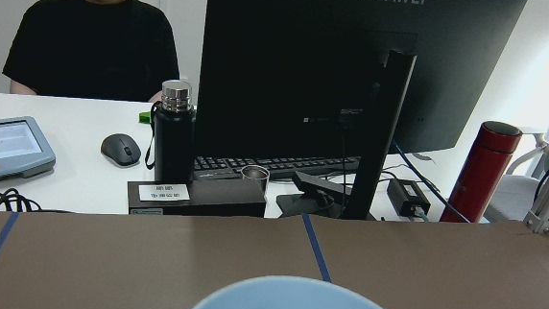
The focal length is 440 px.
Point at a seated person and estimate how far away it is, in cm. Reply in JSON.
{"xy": [93, 40], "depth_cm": 136.7}
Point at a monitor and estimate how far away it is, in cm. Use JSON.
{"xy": [357, 64], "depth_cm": 66.5}
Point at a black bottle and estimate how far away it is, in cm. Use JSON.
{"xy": [173, 132], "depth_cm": 70.7}
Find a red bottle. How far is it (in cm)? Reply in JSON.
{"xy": [481, 175], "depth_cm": 73.4}
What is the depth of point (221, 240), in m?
0.57
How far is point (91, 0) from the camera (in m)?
1.38
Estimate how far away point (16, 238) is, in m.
0.53
